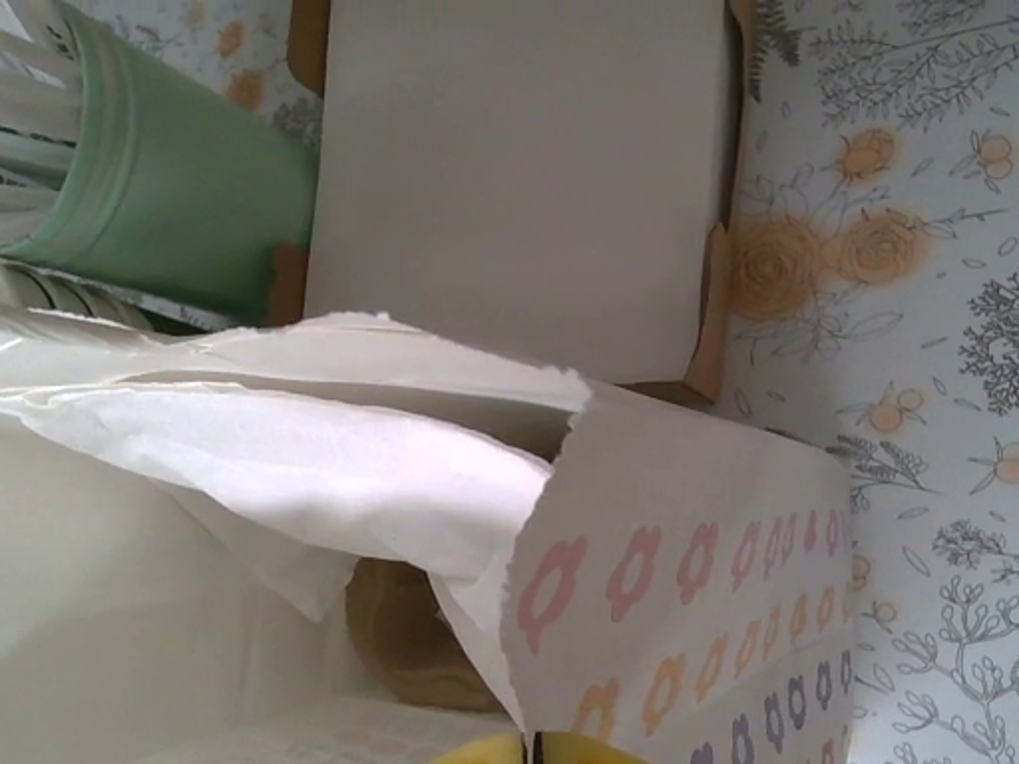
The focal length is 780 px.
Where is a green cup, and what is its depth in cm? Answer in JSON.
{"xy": [182, 193], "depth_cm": 32.8}
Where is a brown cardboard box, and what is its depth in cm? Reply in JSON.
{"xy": [580, 267], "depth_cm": 31.8}
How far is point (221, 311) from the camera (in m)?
0.40
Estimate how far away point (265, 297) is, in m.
0.40
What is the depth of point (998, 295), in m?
0.29
